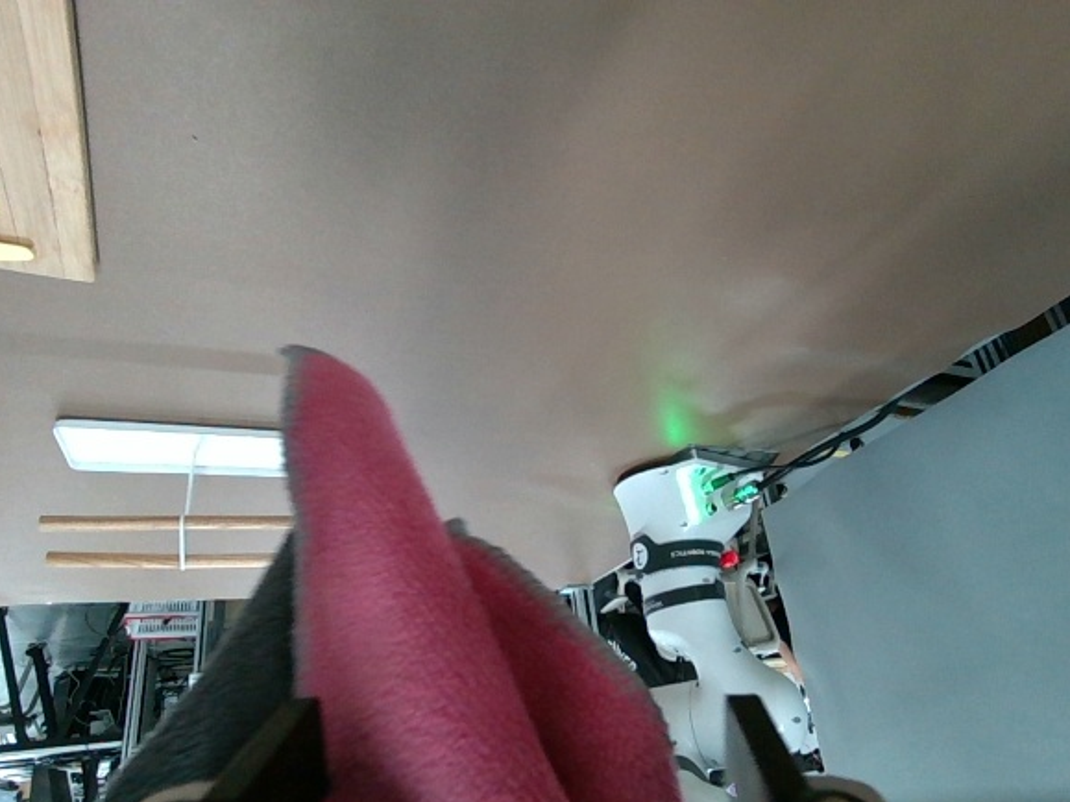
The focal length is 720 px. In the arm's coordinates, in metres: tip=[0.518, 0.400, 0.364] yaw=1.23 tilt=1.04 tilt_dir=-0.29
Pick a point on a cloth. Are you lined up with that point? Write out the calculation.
Cloth: pixel (457, 686)
Going straight down, the gripper lands at: (526, 706)
Error right in the image ≈ -0.013 m
Error up in the image ≈ 0.017 m
Image right, in the arm's axes = (cos(yaw), sin(yaw)) = (cos(1.23), sin(1.23)) = (0.334, 0.942)
Image up, in the arm's axes = (-sin(yaw), cos(yaw)) = (-0.942, 0.334)
Move = error right × image right + error up × image up = -0.013 × (0.334, 0.942) + 0.017 × (-0.942, 0.334) = (-0.020, -0.007) m
New position = tip + move = (0.518, 0.400) + (-0.020, -0.007) = (0.498, 0.393) m
Length of the move = √((-0.020)² + (-0.007)²) = 0.021 m
Lined up (within 0.02 m)? 0.021 ≥ 0.02, so no
